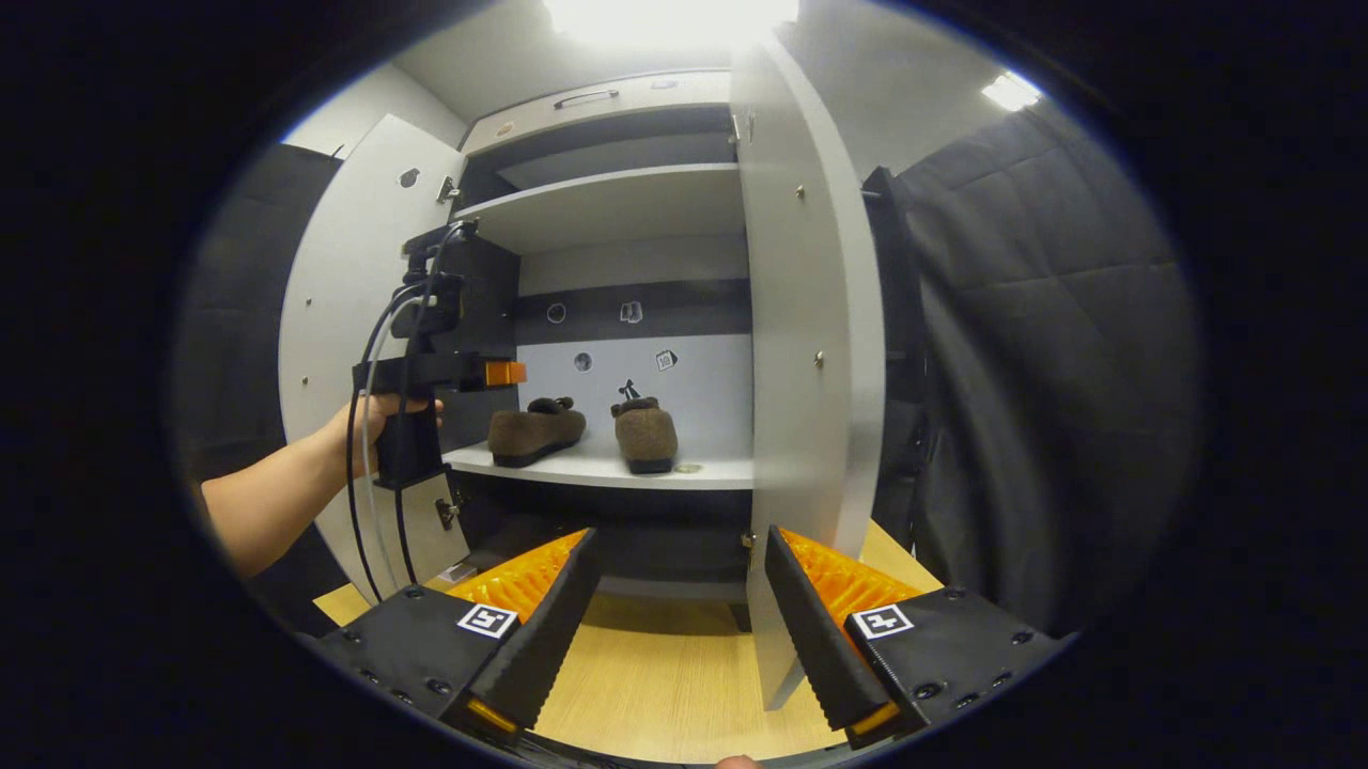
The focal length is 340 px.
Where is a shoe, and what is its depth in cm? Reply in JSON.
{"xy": [643, 425], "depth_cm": 39.9}
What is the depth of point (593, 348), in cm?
67.1
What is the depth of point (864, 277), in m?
0.111
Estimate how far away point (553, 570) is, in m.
0.103
